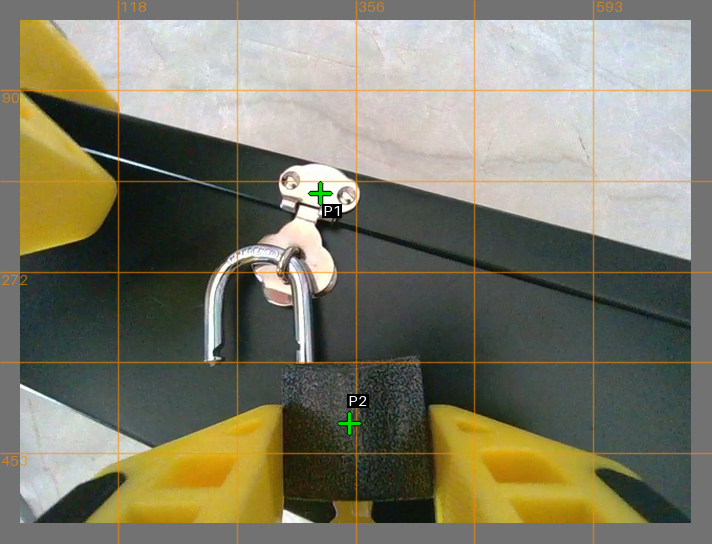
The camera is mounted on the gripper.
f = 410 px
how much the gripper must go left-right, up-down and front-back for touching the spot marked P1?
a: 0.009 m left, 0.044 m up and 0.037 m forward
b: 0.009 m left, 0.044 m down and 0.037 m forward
a

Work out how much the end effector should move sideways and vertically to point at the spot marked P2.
0.002 m left and 0.006 m up

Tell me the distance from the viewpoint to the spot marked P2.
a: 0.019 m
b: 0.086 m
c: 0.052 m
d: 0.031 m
b

